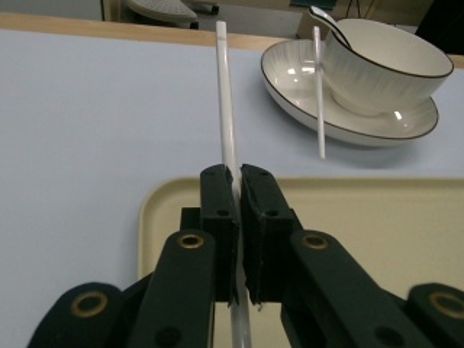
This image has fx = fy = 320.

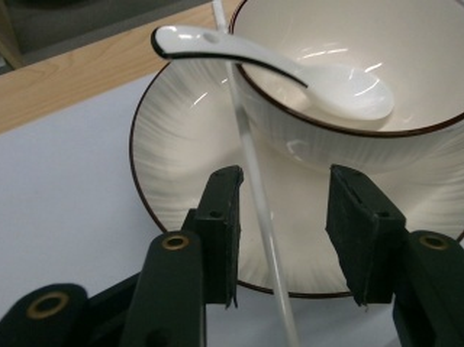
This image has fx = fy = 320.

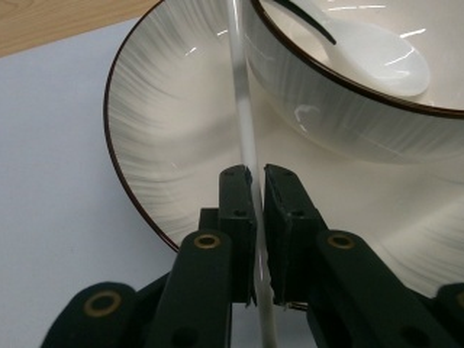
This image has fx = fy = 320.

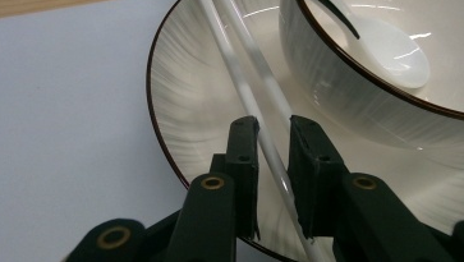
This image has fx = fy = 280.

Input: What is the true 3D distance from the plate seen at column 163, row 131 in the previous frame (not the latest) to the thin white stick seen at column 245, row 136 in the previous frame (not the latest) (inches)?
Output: 1.6
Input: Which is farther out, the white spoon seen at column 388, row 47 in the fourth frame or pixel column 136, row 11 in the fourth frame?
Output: pixel column 136, row 11 in the fourth frame
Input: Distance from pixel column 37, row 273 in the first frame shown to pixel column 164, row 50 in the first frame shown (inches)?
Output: 11.2
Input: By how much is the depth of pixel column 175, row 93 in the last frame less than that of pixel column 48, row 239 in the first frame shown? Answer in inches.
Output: 1.8
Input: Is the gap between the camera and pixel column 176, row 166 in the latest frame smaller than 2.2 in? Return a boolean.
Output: false
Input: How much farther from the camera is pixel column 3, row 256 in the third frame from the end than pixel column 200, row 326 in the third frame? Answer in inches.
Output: 4.8
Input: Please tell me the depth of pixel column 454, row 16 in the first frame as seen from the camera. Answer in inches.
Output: 47.1
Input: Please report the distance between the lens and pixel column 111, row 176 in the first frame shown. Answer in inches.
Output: 8.8
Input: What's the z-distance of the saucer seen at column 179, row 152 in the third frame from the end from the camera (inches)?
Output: 7.1
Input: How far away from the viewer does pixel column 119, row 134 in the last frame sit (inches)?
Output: 5.7
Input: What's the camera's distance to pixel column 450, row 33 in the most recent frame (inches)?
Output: 5.2
